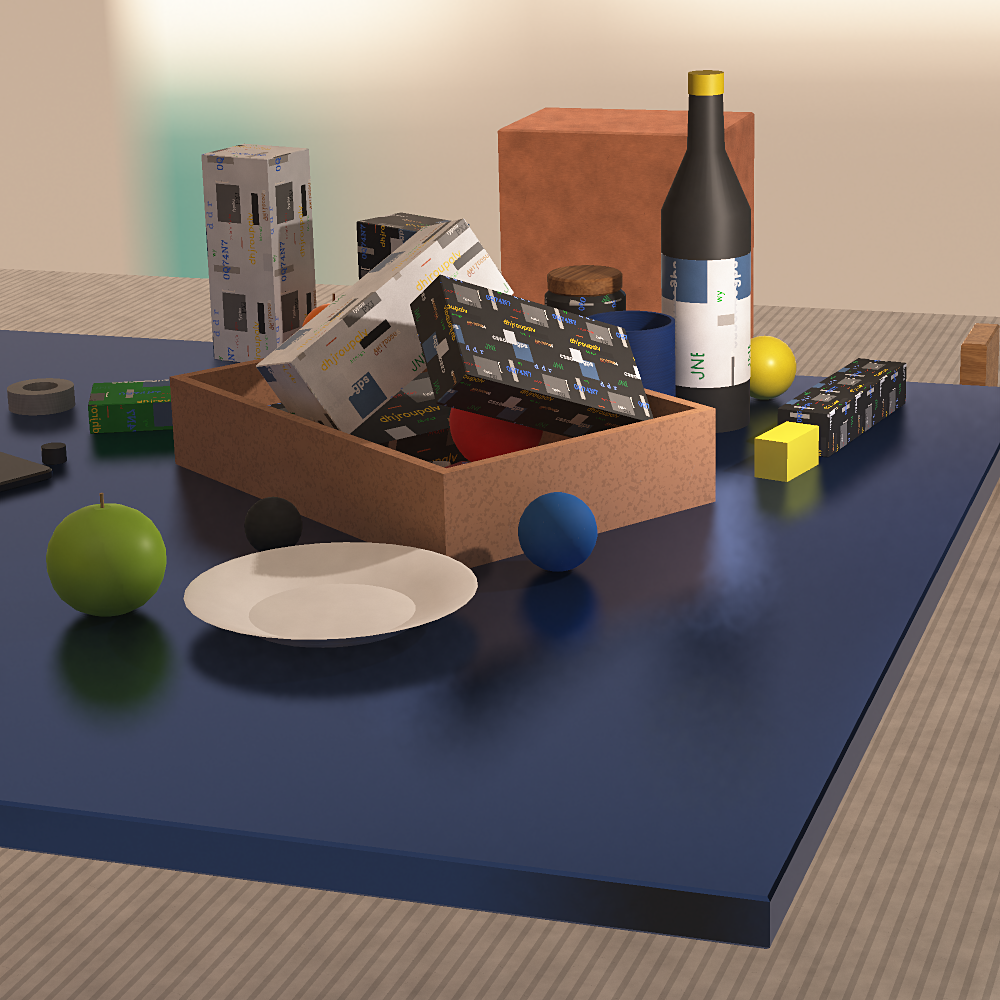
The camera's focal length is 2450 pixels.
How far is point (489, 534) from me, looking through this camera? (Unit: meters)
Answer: ~1.8m
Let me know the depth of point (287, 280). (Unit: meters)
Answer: ~2.3m
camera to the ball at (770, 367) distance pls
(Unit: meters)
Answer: ~2.2m
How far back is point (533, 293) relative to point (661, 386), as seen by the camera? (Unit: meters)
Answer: ~2.8m
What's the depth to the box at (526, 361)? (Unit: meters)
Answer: ~1.8m
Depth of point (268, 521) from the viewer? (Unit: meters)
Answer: ~1.8m
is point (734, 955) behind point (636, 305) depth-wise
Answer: no
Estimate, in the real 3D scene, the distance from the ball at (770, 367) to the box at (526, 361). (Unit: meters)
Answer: ~0.4m
